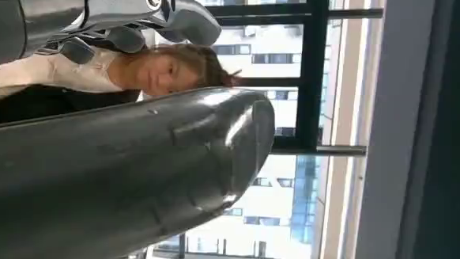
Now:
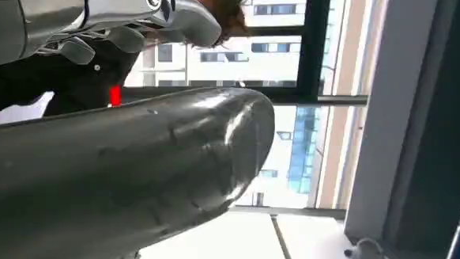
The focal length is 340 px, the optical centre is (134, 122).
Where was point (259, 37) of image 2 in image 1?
[257, 87]
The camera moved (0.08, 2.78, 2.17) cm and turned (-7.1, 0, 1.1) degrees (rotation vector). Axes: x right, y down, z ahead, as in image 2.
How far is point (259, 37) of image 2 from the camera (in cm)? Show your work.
In image 1: (257, 87)
Lens distortion: small
With the camera's turn undone = (257, 87) rotated by (7.1, 0, -1.1) degrees = (258, 41)
Disparity in y = 41 - 37 = 4 px, too small to triangulate
Depth ≈ 275.8 cm
